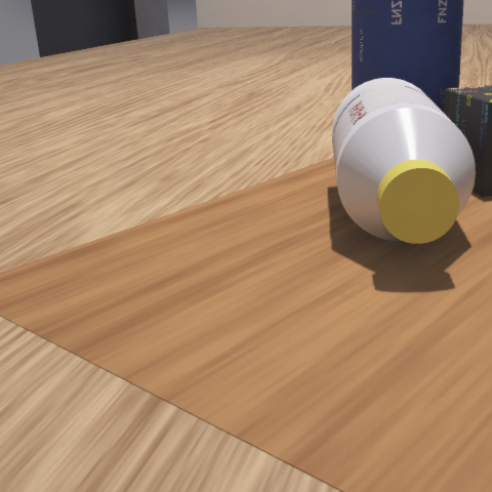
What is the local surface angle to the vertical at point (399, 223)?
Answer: 0 deg.
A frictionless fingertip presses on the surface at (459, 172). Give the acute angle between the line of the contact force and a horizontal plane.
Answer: 12 deg.
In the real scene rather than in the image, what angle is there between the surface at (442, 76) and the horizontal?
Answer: 90 deg.
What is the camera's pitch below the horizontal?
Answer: 21 deg.
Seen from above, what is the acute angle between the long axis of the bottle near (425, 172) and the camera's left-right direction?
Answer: 85 deg.
